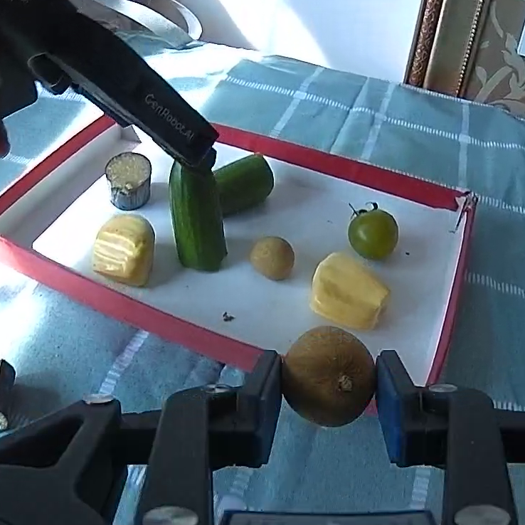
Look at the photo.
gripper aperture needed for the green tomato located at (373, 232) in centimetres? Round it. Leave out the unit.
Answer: 3
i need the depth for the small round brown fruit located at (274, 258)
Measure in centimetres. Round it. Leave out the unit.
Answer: 34
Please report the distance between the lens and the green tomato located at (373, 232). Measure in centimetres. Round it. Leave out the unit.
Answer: 36
